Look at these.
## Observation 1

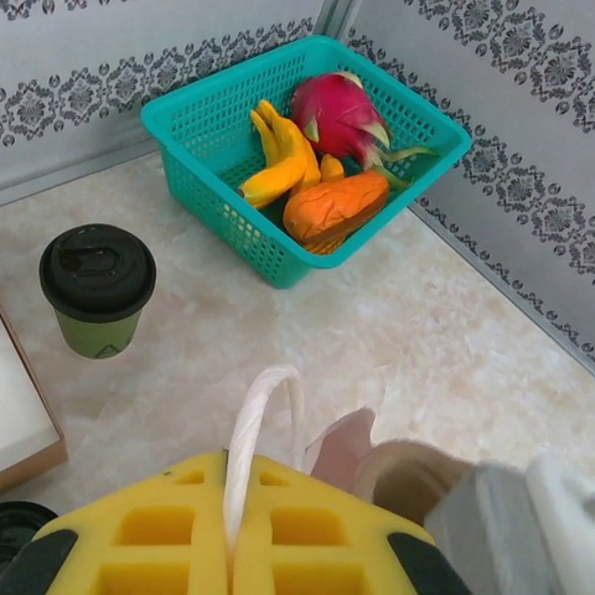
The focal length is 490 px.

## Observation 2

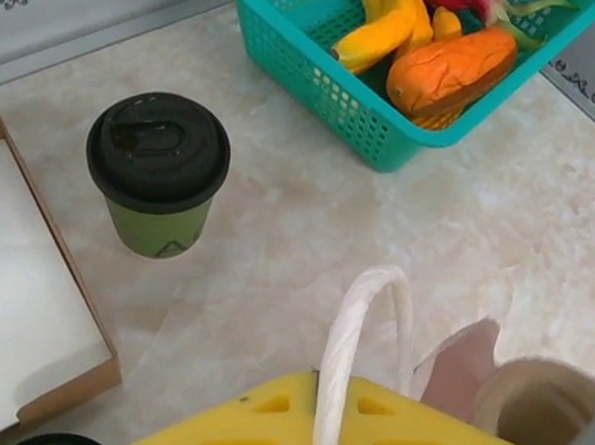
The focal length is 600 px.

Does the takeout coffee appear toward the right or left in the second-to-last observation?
Left

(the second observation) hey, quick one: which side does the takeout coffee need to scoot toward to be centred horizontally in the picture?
Right

